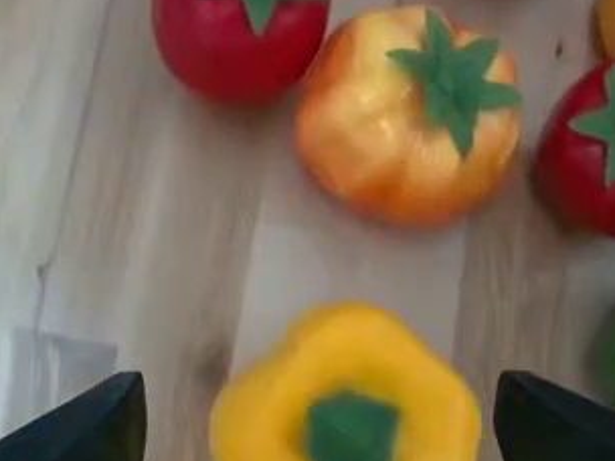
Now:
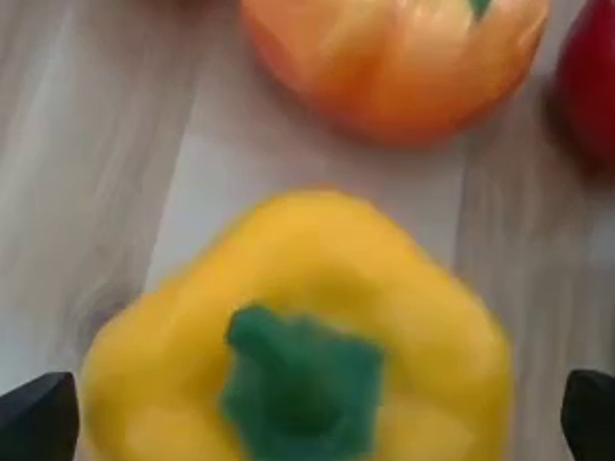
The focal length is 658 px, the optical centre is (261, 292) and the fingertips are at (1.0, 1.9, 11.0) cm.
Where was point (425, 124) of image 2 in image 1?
[432, 219]
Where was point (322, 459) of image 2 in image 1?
out of view
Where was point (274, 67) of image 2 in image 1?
[320, 178]
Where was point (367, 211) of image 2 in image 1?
[388, 320]
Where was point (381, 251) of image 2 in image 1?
[397, 346]
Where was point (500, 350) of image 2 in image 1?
[471, 404]
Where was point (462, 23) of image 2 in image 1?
[452, 162]
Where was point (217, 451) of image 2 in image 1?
out of view
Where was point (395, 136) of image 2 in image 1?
[411, 224]
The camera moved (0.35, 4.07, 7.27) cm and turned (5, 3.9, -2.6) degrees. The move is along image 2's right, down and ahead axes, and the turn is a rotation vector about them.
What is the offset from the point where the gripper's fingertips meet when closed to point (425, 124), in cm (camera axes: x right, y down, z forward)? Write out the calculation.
Match in image 1: (432, 219)
Lens distortion: small
Corrected for the turn = (432, 219) rotated by (-5, -3.9, 2.6) degrees = (386, 284)
Parallax in y = 284 - 124 = 160 px
Pixels from centre = 284 - 292 = -8 px
Depth = (focal length · move down - pixels from centre · move ahead) / parallax = (658 · 4.07 - (-8) · 7.27) / 160 = (2678.06 - (-58.16)) / 160 = 2736.22 / 160 = 17.1 cm
Right of the camera = (x - centre x) · depth / focal length = (425 - 261) · 17.1 / 658 = 4.3 cm
Down from the camera = (y - centre y) · depth / focal length = (124 - 292) · 17.1 / 658 = -4.4 cm
Offset = (right, down, depth) - fingertips = (4.3, -4.4, 17.1) - (1.0, 1.9, 11.0) = (3.3, -6.3, 6.1) cm
Is that point where the fingertips would close? no
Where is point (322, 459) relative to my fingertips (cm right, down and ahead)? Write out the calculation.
Match in image 1: out of view, so can't triangulate
Depth by eye ≈ 10.3 cm
Right of the camera = (x - centre x) · depth / focal length = (322 - 261) · 10.3 / 658 = 1.0 cm
Down from the camera = (y - centre y) · depth / focal length = (459 - 292) · 10.3 / 658 = 2.6 cm
Offset = (right, down, depth) - fingertips = (1.0, 2.6, 10.3) - (1.0, 1.9, 11.0) = (0.0, 0.7, -0.7) cm
Is that point where the fingertips would close? yes
